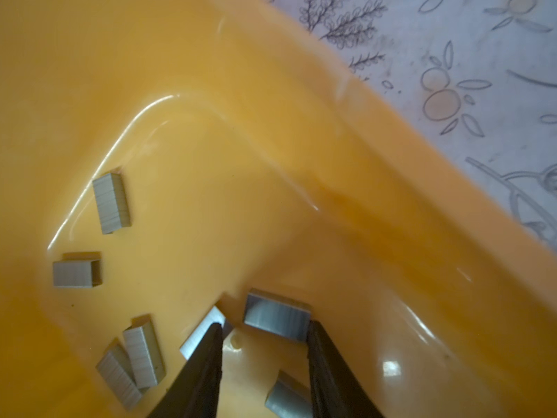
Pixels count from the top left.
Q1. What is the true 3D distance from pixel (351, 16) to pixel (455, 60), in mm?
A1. 45 mm

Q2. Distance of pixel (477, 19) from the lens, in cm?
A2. 9.3 cm

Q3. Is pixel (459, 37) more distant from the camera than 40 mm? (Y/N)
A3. Y

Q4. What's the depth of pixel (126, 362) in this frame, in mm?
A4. 114 mm

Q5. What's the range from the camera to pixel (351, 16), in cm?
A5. 10.1 cm

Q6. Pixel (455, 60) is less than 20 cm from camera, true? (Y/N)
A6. Y

